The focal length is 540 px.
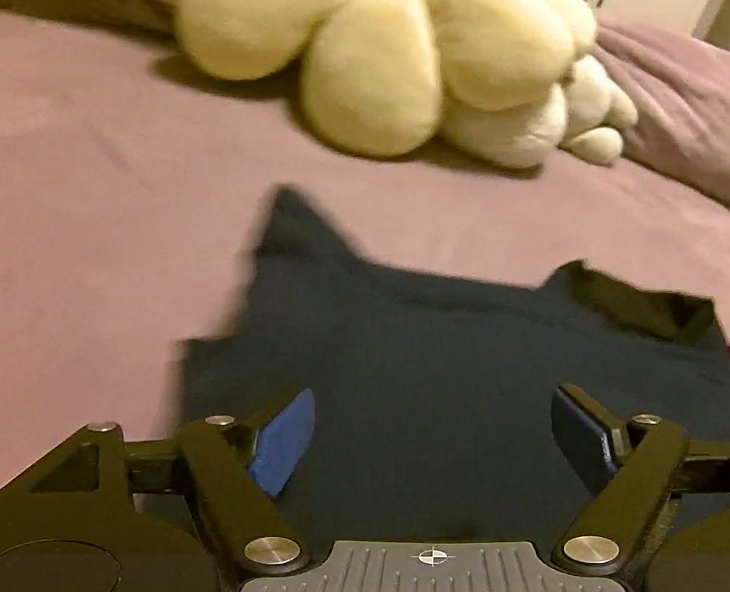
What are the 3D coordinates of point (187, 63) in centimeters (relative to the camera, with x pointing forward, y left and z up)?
(59.7, 22.4, 27.8)

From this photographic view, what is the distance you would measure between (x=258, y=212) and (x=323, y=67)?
20.4 centimetres

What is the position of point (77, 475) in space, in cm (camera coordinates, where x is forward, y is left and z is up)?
(8.4, 5.3, -3.3)

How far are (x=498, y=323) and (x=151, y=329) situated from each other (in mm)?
204

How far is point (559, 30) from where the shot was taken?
1.643 feet

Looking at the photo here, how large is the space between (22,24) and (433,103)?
23.65 inches

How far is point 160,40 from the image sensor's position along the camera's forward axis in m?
0.64

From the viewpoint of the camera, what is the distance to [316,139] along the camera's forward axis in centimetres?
54.4

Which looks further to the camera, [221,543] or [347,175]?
[347,175]

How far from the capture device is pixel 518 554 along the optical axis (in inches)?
2.43

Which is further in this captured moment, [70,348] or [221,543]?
[70,348]

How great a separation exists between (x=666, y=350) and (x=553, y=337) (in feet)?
0.34

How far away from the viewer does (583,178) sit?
65.3 cm

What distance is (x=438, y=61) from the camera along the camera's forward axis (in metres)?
0.52

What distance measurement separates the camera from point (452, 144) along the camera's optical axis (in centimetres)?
58.6

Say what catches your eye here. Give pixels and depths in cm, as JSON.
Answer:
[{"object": "dark navy garment", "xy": [464, 342], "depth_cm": 29.4}, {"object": "purple bed sheet", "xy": [31, 191], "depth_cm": 35.5}, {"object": "purple pillow", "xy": [696, 104], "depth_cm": 72.4}]

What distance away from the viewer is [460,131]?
22.15 inches

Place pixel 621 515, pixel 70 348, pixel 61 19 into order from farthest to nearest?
pixel 61 19, pixel 70 348, pixel 621 515
